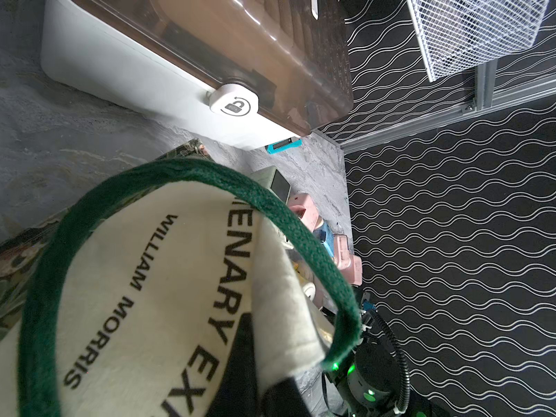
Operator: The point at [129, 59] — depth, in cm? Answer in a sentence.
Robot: I'd say 19.1 cm.
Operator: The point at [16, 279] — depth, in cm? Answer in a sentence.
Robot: I'd say 14.2 cm.
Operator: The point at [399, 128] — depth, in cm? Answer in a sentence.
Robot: I'd say 84.9 cm.
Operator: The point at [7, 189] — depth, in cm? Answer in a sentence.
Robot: I'd say 19.2 cm.
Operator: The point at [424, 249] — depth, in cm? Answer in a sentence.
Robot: I'd say 79.2 cm.
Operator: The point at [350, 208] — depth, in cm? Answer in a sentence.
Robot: I'd say 95.8 cm.
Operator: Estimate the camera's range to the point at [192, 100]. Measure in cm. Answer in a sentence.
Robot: I'd estimate 26.0 cm.
